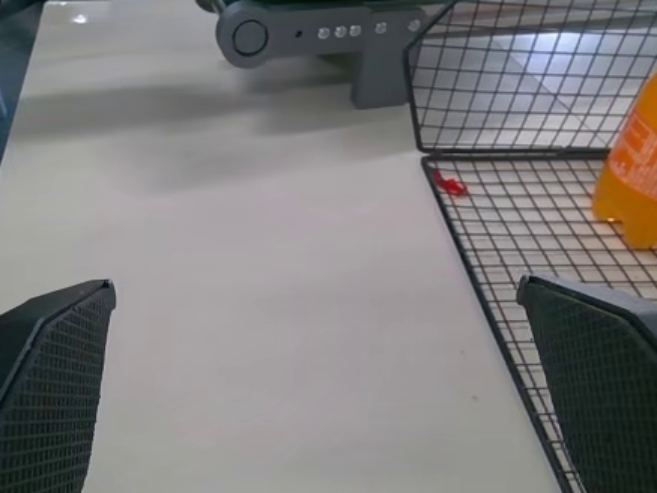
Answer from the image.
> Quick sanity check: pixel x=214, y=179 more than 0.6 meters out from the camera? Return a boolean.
False
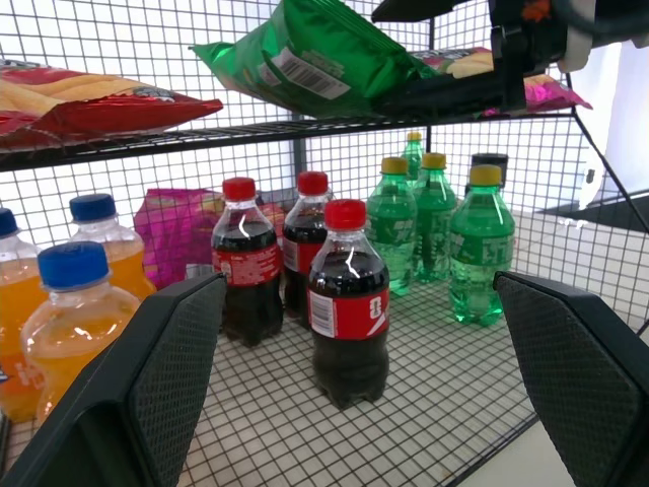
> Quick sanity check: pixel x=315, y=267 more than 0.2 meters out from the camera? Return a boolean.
True
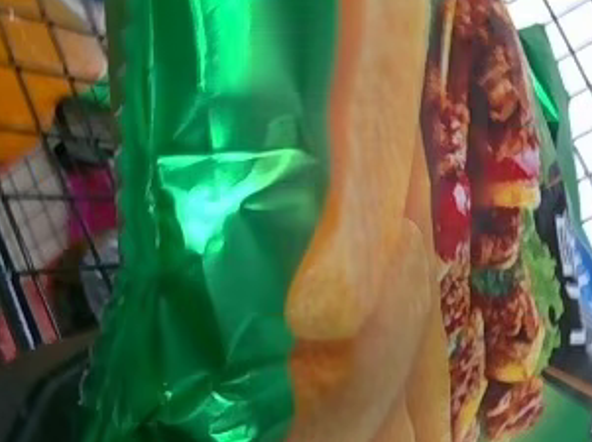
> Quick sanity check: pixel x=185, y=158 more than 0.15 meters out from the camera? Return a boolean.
False
